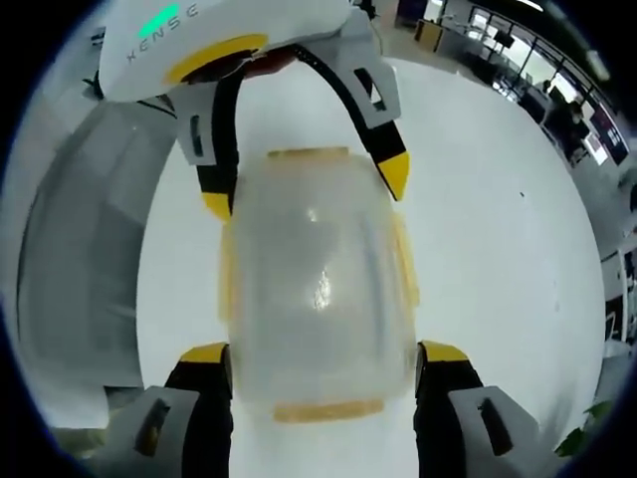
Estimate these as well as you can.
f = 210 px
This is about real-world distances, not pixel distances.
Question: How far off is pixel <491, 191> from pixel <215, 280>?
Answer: Approximately 38.3 cm

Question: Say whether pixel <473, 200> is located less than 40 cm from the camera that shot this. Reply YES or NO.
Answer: YES

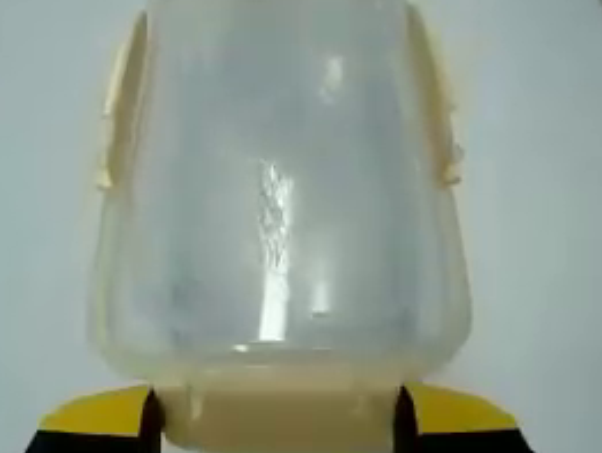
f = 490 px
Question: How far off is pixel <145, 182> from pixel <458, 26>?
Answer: Approximately 22.3 cm

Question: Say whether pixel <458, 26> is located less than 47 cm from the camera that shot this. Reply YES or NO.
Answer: YES

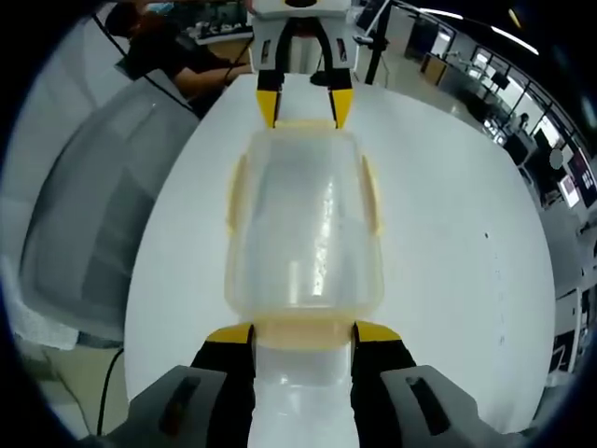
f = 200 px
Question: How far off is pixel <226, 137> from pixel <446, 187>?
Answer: Approximately 42.2 cm

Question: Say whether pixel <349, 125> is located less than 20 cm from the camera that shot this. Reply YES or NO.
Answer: NO

